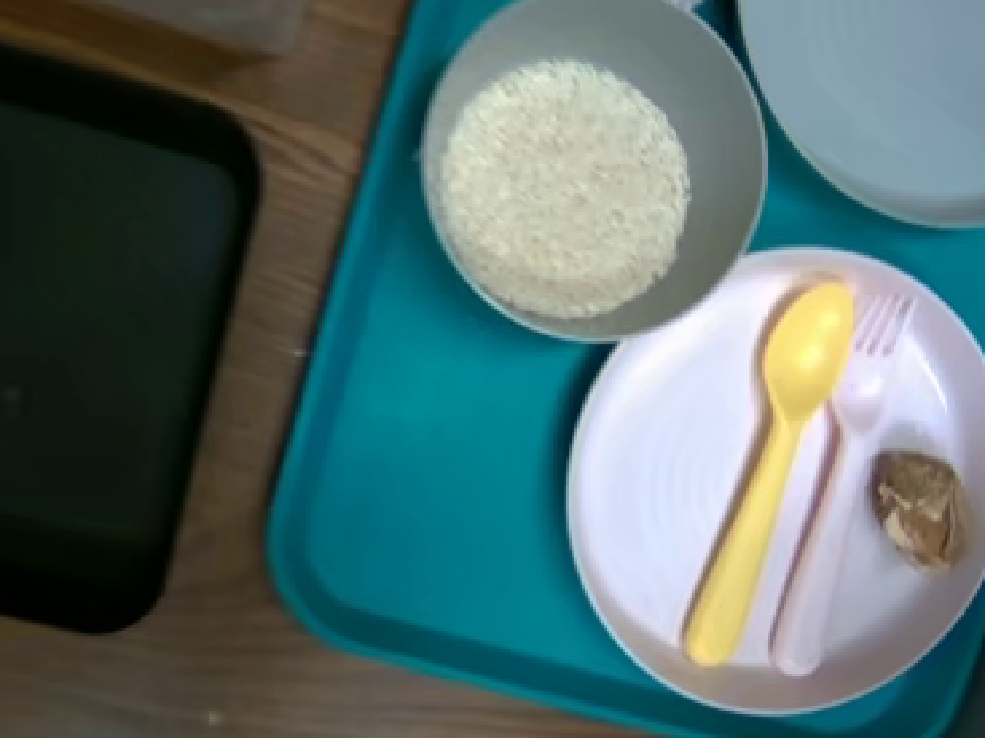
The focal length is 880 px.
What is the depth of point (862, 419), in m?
0.357
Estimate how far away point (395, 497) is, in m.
0.348
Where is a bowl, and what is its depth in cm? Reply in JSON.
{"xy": [624, 30], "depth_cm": 30.5}
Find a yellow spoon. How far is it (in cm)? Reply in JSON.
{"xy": [806, 350], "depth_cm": 34.3}
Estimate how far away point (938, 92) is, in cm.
34.9
